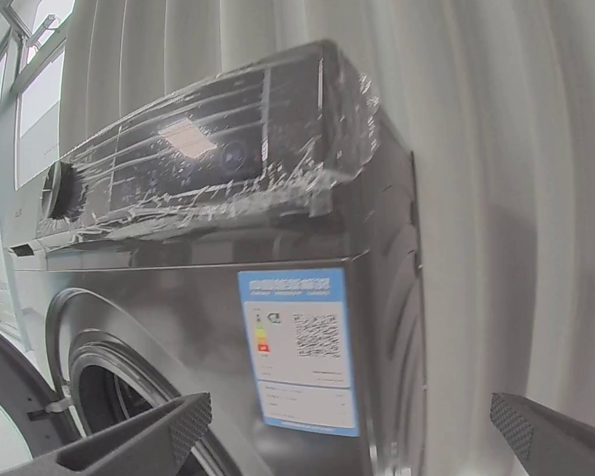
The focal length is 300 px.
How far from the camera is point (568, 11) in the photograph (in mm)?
359

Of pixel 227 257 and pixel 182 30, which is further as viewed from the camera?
pixel 182 30

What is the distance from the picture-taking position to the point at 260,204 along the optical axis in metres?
0.16

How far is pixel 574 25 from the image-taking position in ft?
1.18

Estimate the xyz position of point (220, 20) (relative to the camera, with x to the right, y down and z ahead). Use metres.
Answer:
(-0.215, -0.552, 0.681)

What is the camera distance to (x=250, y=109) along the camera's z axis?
168mm

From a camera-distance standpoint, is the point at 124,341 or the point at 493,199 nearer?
the point at 124,341

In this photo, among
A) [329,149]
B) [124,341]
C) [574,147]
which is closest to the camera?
[329,149]

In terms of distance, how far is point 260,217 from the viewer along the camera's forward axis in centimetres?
16.9

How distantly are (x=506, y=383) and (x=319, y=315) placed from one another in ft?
1.97

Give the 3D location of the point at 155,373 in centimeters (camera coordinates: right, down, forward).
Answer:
(-13.2, 12.1, 25.5)

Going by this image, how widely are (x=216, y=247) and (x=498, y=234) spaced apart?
532 millimetres

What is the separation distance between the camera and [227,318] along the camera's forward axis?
0.19 meters

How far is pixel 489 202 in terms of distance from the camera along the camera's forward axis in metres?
0.51

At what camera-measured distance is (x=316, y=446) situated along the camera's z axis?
0.18 meters

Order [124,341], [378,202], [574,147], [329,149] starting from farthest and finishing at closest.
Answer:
[574,147] > [124,341] > [378,202] > [329,149]

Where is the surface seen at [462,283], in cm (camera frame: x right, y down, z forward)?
(32.2, 9.0, 53.9)

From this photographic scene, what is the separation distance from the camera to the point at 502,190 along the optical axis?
48.3 centimetres

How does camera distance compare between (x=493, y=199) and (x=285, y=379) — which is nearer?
(x=285, y=379)

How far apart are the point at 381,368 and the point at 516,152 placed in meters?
0.49

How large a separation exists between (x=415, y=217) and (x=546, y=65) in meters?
0.39

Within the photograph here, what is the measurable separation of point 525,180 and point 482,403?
0.49 metres

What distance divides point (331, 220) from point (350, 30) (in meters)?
0.62
